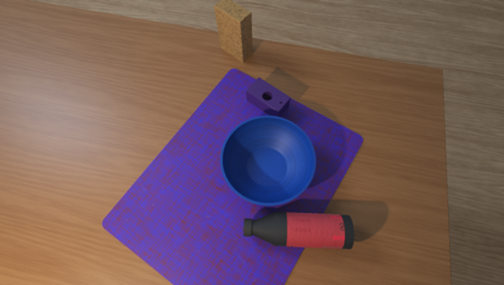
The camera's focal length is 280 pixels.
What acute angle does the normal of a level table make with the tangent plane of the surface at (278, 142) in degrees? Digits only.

52

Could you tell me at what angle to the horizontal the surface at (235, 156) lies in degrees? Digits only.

44

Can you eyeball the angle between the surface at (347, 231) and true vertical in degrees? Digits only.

84

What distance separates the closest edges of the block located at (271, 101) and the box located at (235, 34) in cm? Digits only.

8

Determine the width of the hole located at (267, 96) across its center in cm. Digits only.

2

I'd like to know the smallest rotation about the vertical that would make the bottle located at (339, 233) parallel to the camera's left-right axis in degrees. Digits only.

3

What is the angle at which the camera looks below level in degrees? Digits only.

67

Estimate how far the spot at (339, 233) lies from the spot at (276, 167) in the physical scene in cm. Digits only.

17

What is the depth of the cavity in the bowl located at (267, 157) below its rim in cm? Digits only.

5

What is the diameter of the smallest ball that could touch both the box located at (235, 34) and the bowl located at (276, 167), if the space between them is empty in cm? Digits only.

18

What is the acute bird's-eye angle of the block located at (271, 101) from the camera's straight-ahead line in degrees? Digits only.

49

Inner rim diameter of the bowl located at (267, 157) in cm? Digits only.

16

